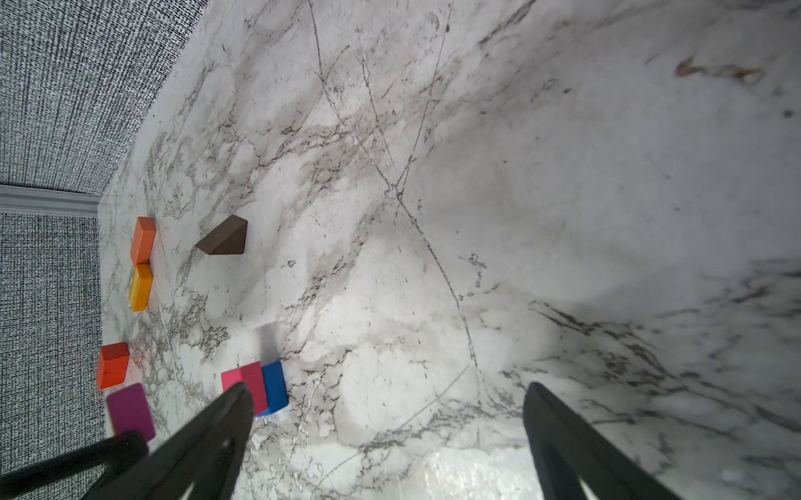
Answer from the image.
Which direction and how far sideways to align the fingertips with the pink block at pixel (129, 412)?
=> 139 millimeters to the left
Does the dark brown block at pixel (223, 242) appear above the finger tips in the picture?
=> yes
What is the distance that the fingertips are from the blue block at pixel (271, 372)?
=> 140 millimeters
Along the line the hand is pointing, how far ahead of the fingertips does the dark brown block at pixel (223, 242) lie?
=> 143 millimeters
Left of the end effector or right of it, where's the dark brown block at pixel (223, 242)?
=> left
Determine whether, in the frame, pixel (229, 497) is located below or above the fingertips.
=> below
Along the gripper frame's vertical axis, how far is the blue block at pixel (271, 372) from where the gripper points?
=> 82 millimeters down
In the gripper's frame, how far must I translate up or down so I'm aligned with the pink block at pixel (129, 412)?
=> 58 millimeters down
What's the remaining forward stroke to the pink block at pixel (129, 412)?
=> 35 millimeters
